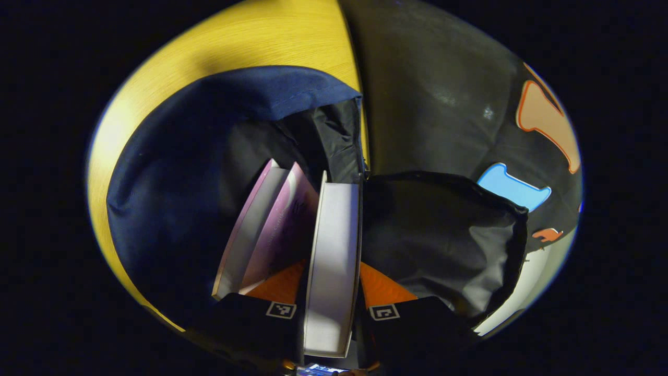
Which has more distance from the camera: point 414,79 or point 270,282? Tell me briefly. Point 414,79 is further away.
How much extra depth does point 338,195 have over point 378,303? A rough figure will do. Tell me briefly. The gap is 7 centimetres.
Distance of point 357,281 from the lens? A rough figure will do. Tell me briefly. Depth: 10 centimetres.
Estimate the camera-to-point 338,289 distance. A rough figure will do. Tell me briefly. 9 centimetres from the camera.
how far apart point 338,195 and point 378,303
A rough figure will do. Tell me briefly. Just about 10 centimetres.
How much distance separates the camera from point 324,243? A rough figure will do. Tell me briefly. Point 324,243 sits about 12 centimetres away.
